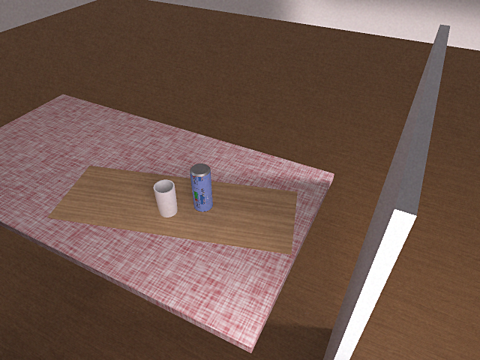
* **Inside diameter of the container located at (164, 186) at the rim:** 4.8 cm
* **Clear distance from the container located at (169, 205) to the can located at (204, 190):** 4.3 cm
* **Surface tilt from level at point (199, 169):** 0 degrees
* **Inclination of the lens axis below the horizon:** 41 degrees
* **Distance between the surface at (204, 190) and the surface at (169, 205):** 10.1 cm
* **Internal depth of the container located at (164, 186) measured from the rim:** 8.3 cm
